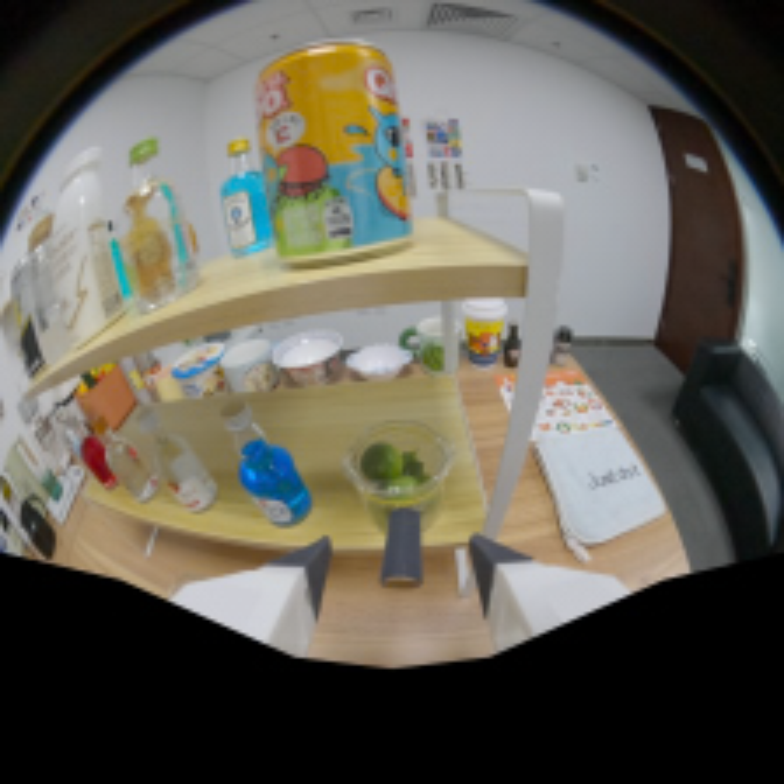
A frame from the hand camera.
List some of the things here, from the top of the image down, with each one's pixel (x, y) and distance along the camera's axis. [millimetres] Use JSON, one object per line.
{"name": "small blue bottle", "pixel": [243, 197], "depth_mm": 159}
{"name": "white bowl", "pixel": [306, 358], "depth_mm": 605}
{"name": "white bowl", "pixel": [379, 362], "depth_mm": 614}
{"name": "green lime", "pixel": [379, 460], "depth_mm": 175}
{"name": "clear bowl with handle", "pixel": [397, 463], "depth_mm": 172}
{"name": "green lime", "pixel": [411, 463], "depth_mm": 172}
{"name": "clear glass bottle", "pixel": [180, 467], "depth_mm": 186}
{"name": "clear glass bottle", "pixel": [267, 470], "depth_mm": 175}
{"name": "green lime", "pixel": [404, 484], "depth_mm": 160}

